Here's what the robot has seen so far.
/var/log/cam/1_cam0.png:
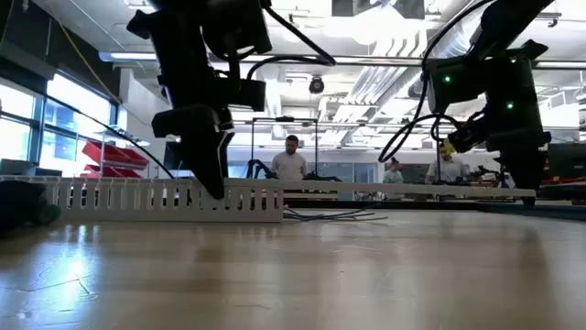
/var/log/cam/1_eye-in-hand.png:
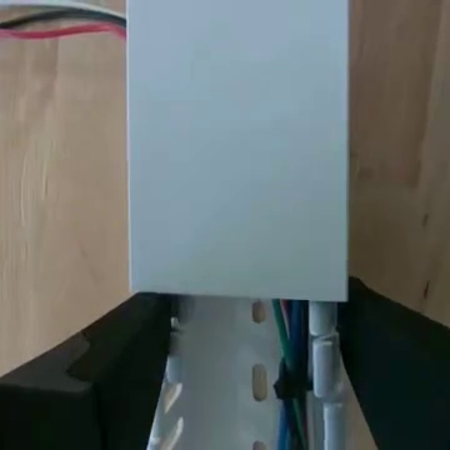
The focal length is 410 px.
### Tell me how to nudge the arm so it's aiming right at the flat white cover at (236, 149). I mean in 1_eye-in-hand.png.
Left by 0.2 in, up by 1.6 in

